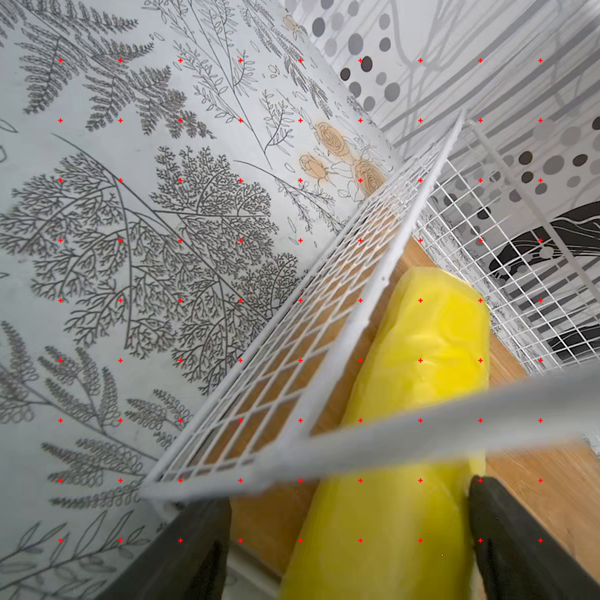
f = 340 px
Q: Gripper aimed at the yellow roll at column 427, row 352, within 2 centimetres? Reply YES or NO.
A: NO
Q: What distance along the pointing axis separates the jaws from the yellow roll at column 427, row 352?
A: Approximately 3.6 centimetres
